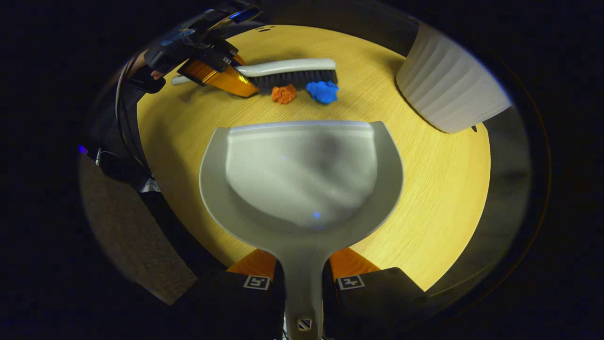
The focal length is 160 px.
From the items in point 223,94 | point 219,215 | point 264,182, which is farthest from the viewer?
point 223,94

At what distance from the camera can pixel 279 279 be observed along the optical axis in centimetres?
7.3

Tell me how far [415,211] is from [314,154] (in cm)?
17.2

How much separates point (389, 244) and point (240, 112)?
0.32 metres

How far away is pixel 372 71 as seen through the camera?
0.22 meters

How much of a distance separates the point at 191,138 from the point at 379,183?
29.9 centimetres

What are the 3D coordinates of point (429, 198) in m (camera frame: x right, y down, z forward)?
(0.194, 0.043, 0.168)

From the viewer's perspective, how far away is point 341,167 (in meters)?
0.17

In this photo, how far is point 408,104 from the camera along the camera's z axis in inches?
7.84

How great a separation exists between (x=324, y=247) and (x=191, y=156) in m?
0.25

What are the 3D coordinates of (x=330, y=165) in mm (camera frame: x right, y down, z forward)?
(31, -10, 168)

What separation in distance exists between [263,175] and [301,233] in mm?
84

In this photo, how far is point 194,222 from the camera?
0.18 metres

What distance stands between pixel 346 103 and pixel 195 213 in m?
0.30

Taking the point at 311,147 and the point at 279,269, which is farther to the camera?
the point at 311,147

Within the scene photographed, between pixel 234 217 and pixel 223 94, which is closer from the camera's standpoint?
pixel 234 217

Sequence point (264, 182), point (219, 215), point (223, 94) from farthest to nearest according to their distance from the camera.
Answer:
1. point (223, 94)
2. point (264, 182)
3. point (219, 215)

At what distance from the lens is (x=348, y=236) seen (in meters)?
0.12

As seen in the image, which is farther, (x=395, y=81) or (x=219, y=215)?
(x=395, y=81)

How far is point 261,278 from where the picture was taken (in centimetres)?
6.7

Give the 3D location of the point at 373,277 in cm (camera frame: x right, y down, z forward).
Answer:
(4.1, 6.9, 6.1)

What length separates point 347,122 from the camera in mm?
170

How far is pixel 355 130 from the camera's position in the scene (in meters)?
0.17
